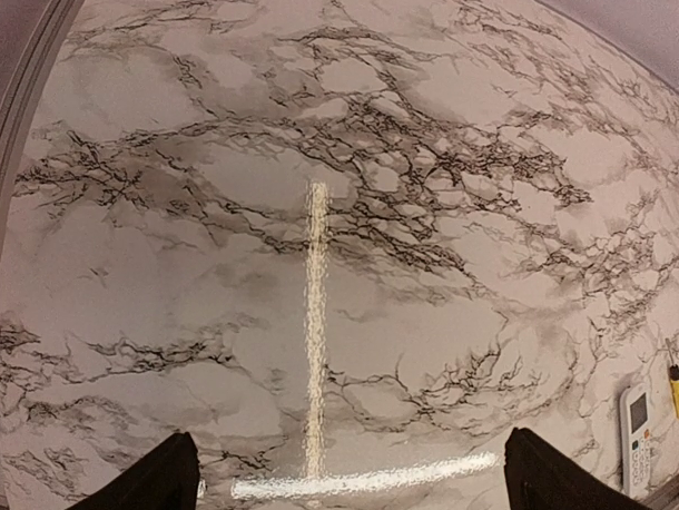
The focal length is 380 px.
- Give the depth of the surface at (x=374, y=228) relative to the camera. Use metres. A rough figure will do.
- 0.28 metres.
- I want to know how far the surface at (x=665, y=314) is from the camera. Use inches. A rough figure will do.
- 14 inches.
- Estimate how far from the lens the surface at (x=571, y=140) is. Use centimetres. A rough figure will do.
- 36 centimetres.
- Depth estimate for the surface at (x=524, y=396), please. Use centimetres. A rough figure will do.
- 28 centimetres.
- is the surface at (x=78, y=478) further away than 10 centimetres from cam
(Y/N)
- Y.
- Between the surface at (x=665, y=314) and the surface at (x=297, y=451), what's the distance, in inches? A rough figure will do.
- 19 inches.
